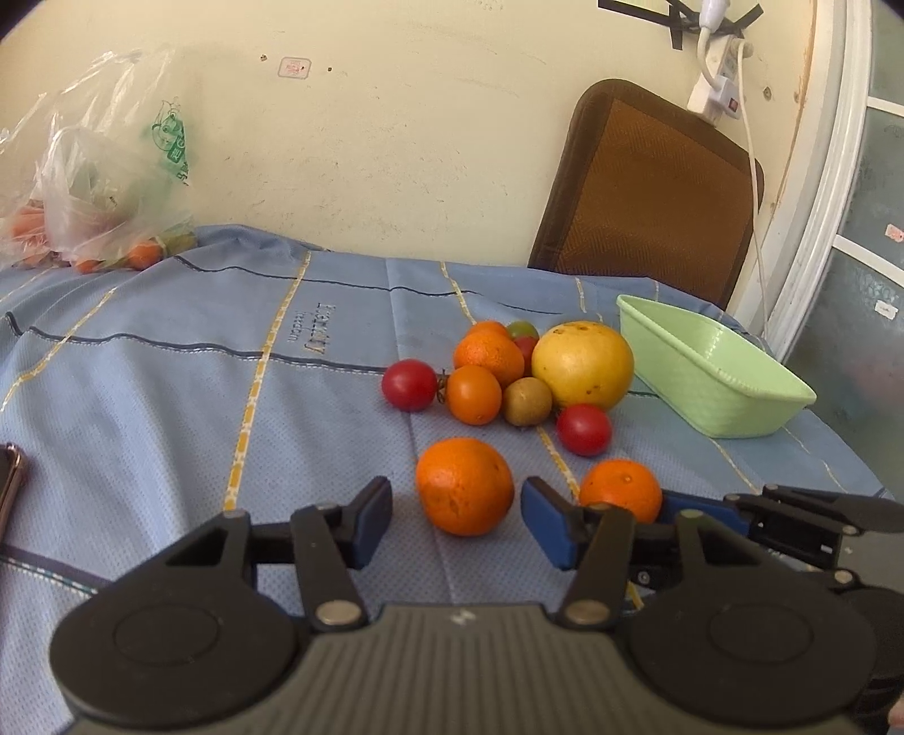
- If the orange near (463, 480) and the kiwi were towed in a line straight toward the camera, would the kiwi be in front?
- no
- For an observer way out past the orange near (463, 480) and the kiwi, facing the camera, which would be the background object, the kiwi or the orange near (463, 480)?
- the orange
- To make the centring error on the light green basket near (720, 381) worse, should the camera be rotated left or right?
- left
